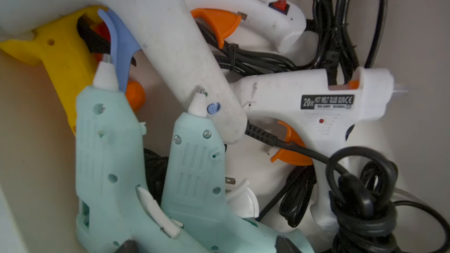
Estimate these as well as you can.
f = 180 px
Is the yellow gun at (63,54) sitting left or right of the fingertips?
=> Left.
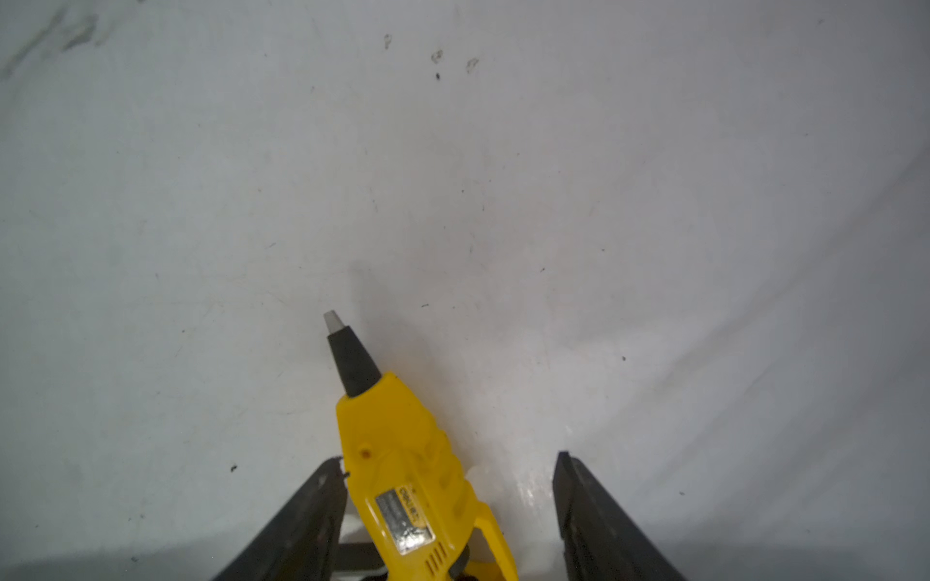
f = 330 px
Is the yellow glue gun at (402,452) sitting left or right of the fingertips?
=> Left.
